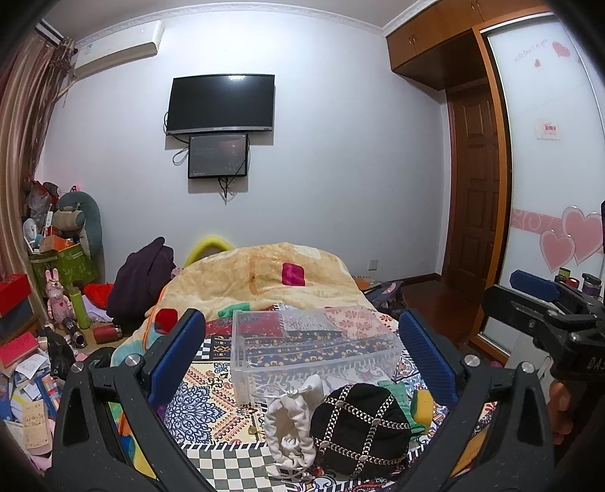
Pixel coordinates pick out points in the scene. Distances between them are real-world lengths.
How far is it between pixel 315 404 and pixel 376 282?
4.870 feet

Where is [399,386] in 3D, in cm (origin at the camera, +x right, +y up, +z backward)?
(13.4, -19.6, -25.9)

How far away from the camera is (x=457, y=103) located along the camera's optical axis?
1618mm

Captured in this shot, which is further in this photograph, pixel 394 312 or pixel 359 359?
pixel 394 312

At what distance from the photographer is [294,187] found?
5.267ft

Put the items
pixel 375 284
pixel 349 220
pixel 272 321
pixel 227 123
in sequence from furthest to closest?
pixel 349 220
pixel 375 284
pixel 227 123
pixel 272 321

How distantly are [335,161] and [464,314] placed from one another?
1.612 meters

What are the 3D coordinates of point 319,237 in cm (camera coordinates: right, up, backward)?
(12.3, 5.5, -174.5)

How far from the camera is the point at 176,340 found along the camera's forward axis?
0.258 ft

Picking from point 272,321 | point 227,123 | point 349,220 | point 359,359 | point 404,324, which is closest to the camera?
point 404,324

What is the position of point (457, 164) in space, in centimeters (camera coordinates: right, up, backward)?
(151.3, 78.6, -181.7)

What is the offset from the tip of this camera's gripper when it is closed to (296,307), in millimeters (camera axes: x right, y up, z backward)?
(-18, -149, -536)

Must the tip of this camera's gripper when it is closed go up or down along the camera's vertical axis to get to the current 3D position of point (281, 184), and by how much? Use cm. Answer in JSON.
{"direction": "up", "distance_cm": 45.2}

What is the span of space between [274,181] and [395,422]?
5.063 feet

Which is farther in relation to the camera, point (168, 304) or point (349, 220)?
point (349, 220)

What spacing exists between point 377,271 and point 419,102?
168.2 cm

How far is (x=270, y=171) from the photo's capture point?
1533mm

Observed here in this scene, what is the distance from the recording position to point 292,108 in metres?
1.464

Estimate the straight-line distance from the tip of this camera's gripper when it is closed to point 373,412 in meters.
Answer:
0.163

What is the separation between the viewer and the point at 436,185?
1.971 metres

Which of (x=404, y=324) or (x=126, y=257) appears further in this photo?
(x=126, y=257)

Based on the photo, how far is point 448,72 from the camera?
4.351ft

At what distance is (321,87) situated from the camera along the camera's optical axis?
1477 mm

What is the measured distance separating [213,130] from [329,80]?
965mm

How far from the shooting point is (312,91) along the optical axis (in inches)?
57.77

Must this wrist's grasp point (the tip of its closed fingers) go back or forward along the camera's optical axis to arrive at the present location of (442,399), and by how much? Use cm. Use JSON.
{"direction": "back", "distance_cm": 7.1}

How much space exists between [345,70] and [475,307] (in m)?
2.306
